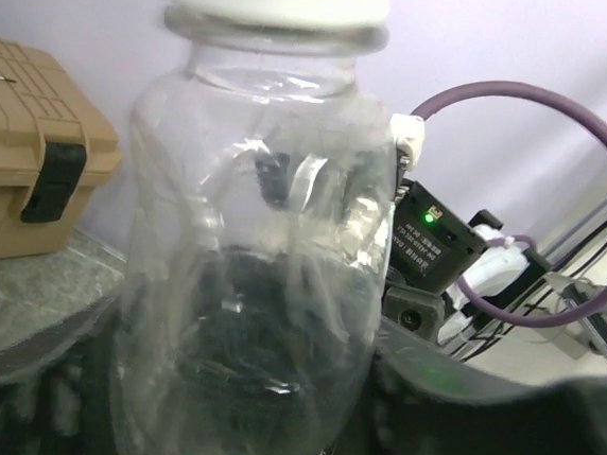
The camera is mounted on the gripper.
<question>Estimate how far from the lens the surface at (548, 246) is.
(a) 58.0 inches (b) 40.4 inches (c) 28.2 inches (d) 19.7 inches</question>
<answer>c</answer>
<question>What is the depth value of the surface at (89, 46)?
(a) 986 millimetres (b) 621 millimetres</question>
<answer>b</answer>
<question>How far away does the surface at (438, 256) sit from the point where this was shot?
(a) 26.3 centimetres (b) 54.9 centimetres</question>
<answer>a</answer>
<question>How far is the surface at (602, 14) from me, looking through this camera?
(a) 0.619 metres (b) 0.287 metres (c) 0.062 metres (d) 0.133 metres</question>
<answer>a</answer>
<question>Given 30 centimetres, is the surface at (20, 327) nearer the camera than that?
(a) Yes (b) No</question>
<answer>b</answer>
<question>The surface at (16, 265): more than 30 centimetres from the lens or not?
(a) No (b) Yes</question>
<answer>b</answer>
